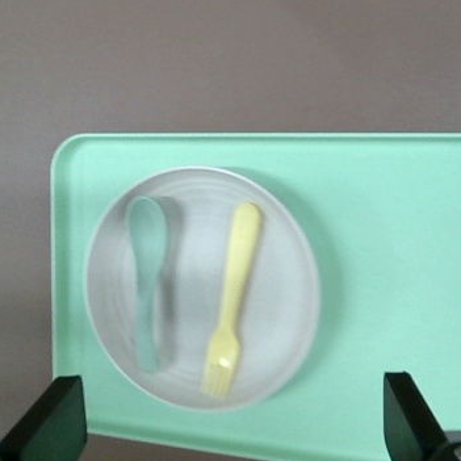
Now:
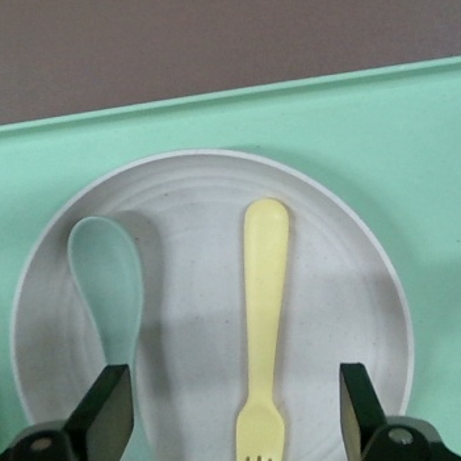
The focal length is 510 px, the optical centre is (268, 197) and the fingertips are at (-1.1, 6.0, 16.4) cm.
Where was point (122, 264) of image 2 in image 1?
[156, 229]
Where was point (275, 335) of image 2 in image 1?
[240, 290]
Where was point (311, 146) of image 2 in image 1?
[282, 174]
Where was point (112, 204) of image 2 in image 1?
[156, 191]
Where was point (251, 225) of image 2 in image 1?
[237, 218]
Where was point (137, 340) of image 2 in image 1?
[158, 278]
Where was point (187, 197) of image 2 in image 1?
[202, 194]
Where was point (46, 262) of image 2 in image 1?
[113, 218]
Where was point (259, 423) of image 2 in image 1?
[222, 344]
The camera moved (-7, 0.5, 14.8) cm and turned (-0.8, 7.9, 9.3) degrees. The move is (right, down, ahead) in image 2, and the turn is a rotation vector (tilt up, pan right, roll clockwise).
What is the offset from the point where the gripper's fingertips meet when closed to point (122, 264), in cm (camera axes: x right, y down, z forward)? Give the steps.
Same point in image 1: (156, 229)
Lens distortion: small
Without the rotation = (156, 229) rotated by (0.8, -7.9, -9.3) degrees = (86, 247)
Shift in x = 86 - 122 = -36 px
Pixels from centre = 86 - 268 = -182 px
Depth = (focal length * move right - pixels from centre * move ahead) / shift = (510 * (-7) - (-182) * 14.8) / (-36) = (-3570 - (-2693.6)) / (-36) = -876.4 / (-36) = 24.3 cm
Right of the camera = (x - centre x) * depth / focal length = (122 - 268) * 24.3 / 510 = -7.0 cm
Down from the camera = (y - centre y) * depth / focal length = (264 - 197) * 24.3 / 510 = 3.2 cm
From the fingertips = (right, down, depth) - fingertips = (-7.0, 3.2, 24.3) - (-1.1, 6.0, 16.4) = (-5.9, -2.8, 7.9) cm
Between the fingers? no
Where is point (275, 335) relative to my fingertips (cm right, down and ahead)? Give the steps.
Same point in image 1: (240, 290)
Lens distortion: small
Without the rotation = (240, 290) rotated by (0.8, -7.9, -9.3) degrees = (184, 293)
Shift in x = 184 - 275 = -91 px
Pixels from centre = 184 - 268 = -84 px
Depth = (focal length * move right - pixels from centre * move ahead) / shift = (510 * (-7) - (-84) * 14.8) / (-91) = (-3570 - (-1243.2)) / (-91) = -2326.8 / (-91) = 25.6 cm
Right of the camera = (x - centre x) * depth / focal length = (275 - 268) * 25.6 / 510 = 0.4 cm
Down from the camera = (y - centre y) * depth / focal length = (335 - 197) * 25.6 / 510 = 6.9 cm
From the fingertips = (right, down, depth) - fingertips = (0.4, 6.9, 25.6) - (-1.1, 6.0, 16.4) = (1.5, 0.9, 9.2) cm
Between the fingers? no
